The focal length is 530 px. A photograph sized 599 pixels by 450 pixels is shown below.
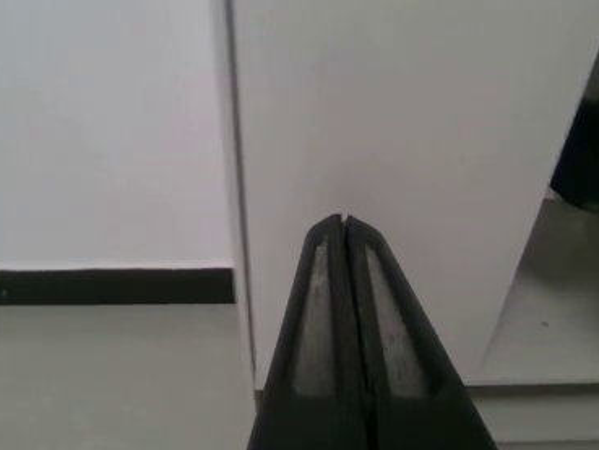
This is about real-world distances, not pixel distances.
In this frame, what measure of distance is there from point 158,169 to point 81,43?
7.66 inches

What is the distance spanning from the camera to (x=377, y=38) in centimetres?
38.5

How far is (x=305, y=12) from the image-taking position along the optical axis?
371 millimetres

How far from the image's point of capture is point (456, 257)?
1.695 ft

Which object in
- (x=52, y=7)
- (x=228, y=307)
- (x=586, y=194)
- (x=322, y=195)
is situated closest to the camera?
(x=322, y=195)

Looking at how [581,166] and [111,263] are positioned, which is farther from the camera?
[111,263]

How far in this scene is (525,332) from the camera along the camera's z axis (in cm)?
71.7

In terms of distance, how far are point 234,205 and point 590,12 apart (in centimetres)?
30.1

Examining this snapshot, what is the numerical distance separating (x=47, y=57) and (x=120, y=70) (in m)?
0.09

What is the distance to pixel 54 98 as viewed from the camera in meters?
0.72

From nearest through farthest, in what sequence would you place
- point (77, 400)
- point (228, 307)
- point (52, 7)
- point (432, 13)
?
point (432, 13) < point (52, 7) < point (77, 400) < point (228, 307)

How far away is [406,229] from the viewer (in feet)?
1.61

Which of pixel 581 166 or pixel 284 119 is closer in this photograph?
pixel 284 119

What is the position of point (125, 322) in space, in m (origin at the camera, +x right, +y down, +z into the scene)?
(-0.299, 0.168, 0.903)

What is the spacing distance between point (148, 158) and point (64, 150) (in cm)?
11.9

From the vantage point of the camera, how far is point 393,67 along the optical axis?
1.311 ft

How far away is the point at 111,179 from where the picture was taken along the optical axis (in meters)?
0.80

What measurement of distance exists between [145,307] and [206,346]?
0.471 feet

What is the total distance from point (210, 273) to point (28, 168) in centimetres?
31.9

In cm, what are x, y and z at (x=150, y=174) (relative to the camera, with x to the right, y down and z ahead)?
(-22.2, -7.3, 79.3)

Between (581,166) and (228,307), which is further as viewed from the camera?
(228,307)

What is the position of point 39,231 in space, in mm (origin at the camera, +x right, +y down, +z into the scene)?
(-414, 11, 844)

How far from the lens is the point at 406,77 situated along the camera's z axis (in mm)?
404
